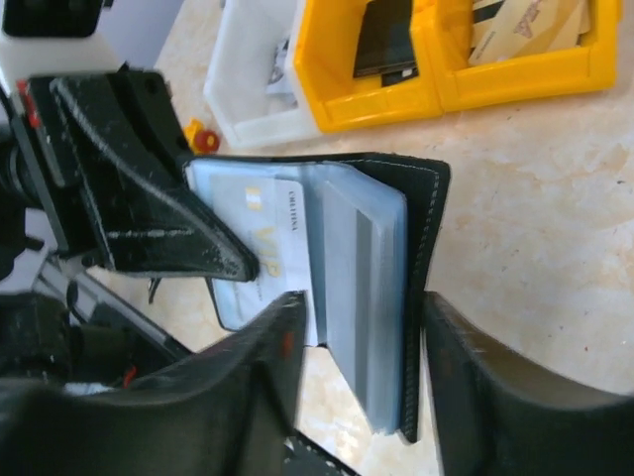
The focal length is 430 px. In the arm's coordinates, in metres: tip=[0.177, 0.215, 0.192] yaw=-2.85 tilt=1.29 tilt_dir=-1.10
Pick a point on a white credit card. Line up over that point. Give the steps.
White credit card: at (255, 202)
Where the gripper would land: (363, 300)
Error right in the picture ≈ -0.062 m
Error up in the picture ≈ 0.054 m
Picture right, in the arm's axes = (cos(yaw), sin(yaw)) = (cos(-2.85), sin(-2.85)) = (-0.958, -0.287)
Picture up, in the arm's axes = (-sin(yaw), cos(yaw)) = (0.287, -0.958)
Move = error right × picture right + error up × picture up = -0.062 × (-0.958, -0.287) + 0.054 × (0.287, -0.958) = (0.075, -0.034) m
Goal = tip + move = (0.177, 0.215) + (0.075, -0.034) = (0.252, 0.181) m
Distance to move = √(0.075² + (-0.034)²) = 0.082 m
Lined up before the move (within 0.02 m)? 0.082 ≥ 0.02, so no
